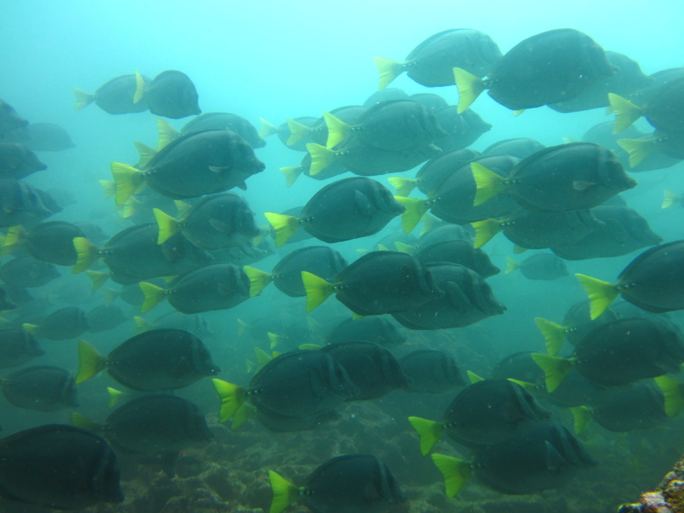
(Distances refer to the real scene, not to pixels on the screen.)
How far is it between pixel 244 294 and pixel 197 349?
0.78 meters

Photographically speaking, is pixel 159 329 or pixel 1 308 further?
pixel 1 308

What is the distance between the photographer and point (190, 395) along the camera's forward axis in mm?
9227

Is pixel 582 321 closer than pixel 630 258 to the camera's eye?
Yes

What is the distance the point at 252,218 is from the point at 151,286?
151 cm

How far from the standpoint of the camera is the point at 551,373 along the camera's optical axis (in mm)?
3125

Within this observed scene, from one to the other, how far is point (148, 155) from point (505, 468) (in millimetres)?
5169

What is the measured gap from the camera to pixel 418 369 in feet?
12.7

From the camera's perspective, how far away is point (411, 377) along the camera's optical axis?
3840mm

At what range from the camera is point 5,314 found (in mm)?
9430

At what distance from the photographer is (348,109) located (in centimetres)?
531

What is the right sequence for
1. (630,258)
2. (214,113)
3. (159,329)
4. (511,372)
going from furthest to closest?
(630,258) > (214,113) > (511,372) > (159,329)

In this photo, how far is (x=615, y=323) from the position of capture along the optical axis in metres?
3.07

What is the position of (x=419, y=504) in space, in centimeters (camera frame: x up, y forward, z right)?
(-348, 454, 108)

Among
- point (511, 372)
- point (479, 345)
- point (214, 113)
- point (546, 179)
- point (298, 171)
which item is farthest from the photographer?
point (479, 345)

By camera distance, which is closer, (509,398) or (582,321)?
(509,398)

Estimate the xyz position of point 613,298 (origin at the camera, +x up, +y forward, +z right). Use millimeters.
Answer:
(-372, 2840, 2381)

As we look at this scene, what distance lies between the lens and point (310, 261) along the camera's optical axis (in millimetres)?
3994

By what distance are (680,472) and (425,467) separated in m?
4.66

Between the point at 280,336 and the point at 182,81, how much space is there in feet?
16.5

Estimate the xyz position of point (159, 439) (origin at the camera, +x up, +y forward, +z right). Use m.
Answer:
(-1.91, 3.38, -1.91)

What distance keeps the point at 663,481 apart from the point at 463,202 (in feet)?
8.24

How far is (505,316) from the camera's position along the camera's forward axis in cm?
1769
